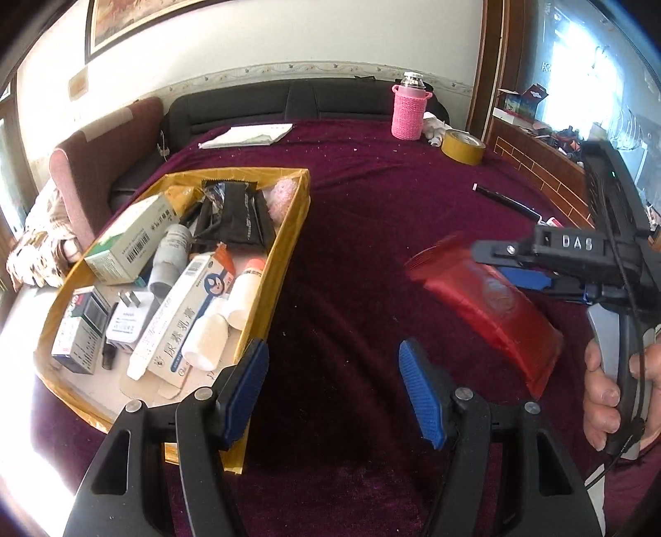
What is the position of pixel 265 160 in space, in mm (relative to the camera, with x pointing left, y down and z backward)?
(123, -219, -418)

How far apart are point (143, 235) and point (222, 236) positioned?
0.087 meters

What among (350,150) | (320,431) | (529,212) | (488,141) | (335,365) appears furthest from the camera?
(488,141)

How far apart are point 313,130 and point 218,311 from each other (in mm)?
565

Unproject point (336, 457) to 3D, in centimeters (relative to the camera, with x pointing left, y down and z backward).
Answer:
(-0.2, 10.7, -12.6)

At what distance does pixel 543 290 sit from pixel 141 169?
1.635 metres

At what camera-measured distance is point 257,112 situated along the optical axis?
1.218 m

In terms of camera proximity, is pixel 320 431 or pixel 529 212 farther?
pixel 529 212

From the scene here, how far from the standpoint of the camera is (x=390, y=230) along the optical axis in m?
0.281

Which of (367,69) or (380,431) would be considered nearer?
(380,431)

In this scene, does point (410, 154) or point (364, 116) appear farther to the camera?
point (364, 116)

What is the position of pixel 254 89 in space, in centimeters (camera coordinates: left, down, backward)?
(46.7, -114.5, -116.1)

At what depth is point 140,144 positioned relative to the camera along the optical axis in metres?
1.041

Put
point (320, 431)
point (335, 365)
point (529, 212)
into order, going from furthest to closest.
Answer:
1. point (529, 212)
2. point (335, 365)
3. point (320, 431)

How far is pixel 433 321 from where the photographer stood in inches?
7.82

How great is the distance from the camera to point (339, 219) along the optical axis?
291mm

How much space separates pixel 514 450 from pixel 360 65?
1897 millimetres

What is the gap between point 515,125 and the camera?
88.8cm

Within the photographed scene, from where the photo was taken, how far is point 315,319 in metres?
0.196

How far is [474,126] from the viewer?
1.312 m

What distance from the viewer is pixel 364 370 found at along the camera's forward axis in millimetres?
169

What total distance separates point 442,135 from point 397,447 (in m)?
0.672

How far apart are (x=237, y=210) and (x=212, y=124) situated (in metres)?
1.453
